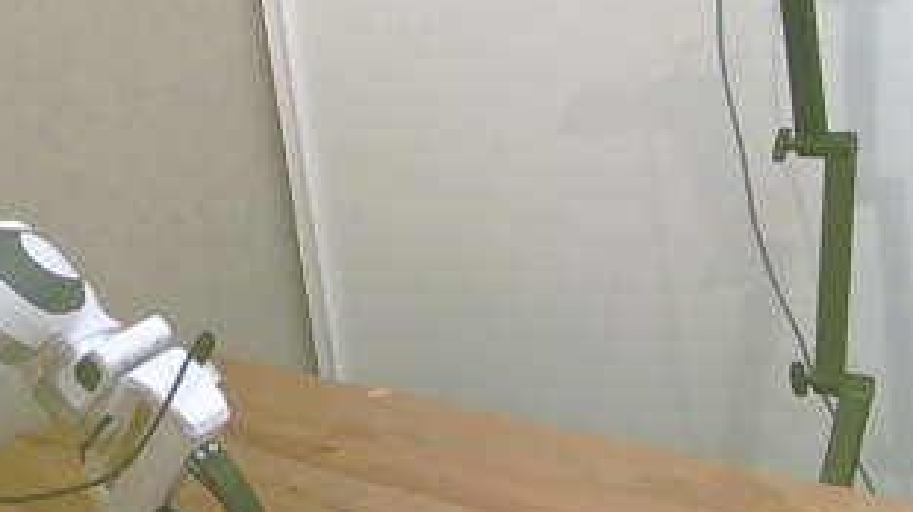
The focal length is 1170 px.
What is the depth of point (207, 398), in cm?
83.1
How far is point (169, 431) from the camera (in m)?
0.840
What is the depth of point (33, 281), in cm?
81.7
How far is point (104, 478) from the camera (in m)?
0.936
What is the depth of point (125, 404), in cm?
86.3
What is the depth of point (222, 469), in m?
0.847
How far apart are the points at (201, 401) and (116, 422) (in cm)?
9.3
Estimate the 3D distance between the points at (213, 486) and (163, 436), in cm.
5.2
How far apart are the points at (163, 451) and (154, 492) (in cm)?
5.1
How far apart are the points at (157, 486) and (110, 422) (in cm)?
6.1
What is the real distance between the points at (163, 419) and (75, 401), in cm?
7.8
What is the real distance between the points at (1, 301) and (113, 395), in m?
0.110
